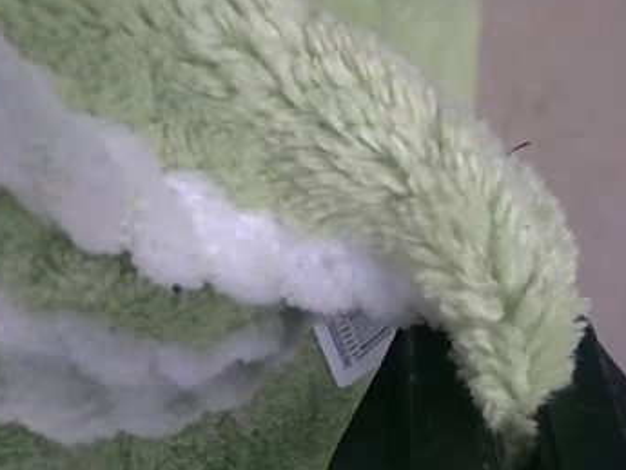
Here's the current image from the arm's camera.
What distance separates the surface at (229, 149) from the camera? 73 millimetres.
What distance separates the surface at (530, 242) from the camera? 67 millimetres.
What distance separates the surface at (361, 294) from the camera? 72 millimetres.
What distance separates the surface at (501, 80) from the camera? 192 millimetres.
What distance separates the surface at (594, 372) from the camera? 66 millimetres.
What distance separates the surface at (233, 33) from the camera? 71 millimetres.
